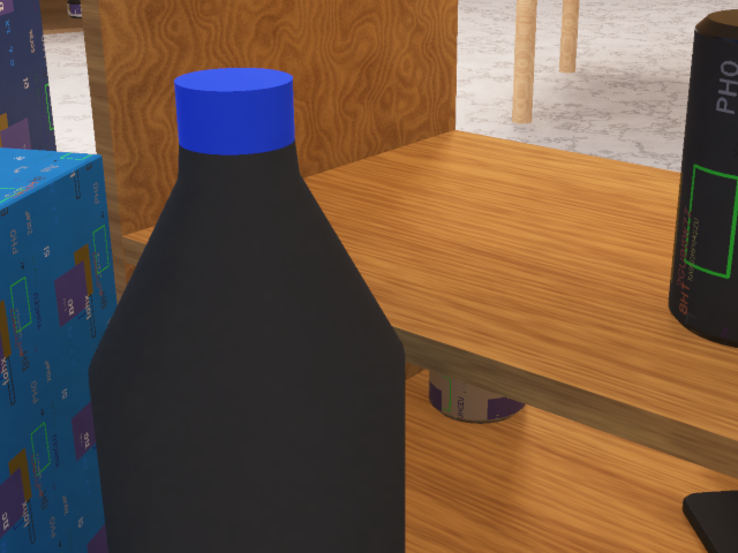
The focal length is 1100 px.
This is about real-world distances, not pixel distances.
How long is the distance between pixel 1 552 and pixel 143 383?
12.3 centimetres

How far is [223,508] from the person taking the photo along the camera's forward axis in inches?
10.97

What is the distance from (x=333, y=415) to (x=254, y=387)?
2.2 centimetres

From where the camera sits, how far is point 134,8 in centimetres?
52.8

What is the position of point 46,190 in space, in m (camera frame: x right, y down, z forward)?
(-0.107, -0.029, 0.370)

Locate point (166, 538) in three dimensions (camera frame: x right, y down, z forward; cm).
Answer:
(-5.2, 6.8, 28.7)

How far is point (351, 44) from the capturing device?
65.1 centimetres

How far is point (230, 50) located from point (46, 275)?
0.786 ft

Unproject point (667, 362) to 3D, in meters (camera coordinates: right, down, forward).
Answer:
(0.113, 0.032, 0.415)

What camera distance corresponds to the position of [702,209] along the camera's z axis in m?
0.415

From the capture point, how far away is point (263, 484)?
0.907ft

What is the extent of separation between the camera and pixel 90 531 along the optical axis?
42.1 cm

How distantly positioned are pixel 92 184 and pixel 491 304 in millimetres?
172

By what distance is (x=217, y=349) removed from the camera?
0.897 ft

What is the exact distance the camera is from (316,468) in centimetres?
28.0

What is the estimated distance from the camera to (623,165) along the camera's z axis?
66.7cm

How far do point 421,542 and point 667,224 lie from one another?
0.214 meters
